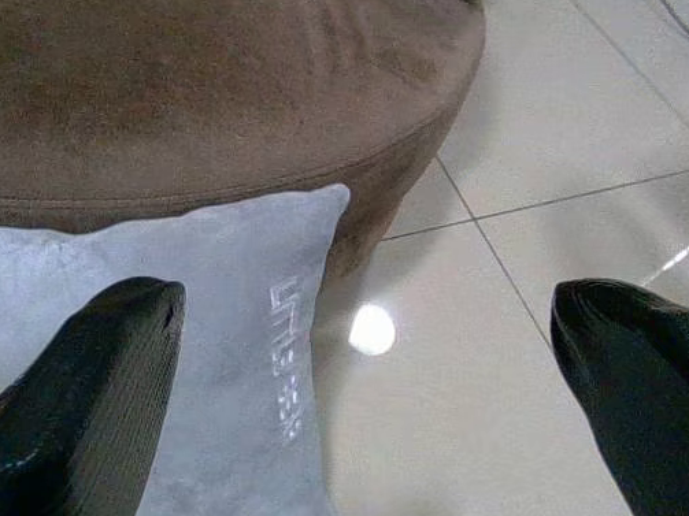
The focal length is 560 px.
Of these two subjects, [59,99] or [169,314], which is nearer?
[169,314]

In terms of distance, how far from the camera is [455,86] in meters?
0.471

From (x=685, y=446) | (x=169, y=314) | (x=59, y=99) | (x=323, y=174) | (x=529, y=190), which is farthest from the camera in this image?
(x=529, y=190)

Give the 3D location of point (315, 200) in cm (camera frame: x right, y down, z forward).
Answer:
(-1.9, -3.7, 35.7)

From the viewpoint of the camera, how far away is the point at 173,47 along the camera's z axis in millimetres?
359

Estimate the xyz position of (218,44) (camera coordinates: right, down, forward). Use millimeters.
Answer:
(-86, -145, 371)

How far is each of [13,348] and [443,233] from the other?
0.628m

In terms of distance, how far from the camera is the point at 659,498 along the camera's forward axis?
0.078 meters

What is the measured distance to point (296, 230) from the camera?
350 millimetres

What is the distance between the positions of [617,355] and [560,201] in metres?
0.884

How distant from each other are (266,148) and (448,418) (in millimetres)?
446

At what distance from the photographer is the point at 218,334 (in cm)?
33.5

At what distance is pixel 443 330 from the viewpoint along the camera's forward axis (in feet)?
2.442

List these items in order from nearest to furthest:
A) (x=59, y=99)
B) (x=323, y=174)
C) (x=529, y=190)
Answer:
(x=59, y=99)
(x=323, y=174)
(x=529, y=190)

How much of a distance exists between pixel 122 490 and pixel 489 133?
958mm

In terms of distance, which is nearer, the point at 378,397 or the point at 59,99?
the point at 59,99

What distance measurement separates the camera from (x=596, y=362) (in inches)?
3.58

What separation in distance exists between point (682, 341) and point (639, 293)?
17 millimetres

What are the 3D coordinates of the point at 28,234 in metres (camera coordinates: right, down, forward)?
(-0.186, -0.014, 0.318)

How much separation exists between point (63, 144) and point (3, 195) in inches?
1.83

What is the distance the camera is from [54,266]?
0.303 metres

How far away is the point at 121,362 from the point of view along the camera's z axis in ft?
0.230

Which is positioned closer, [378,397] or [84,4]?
[84,4]
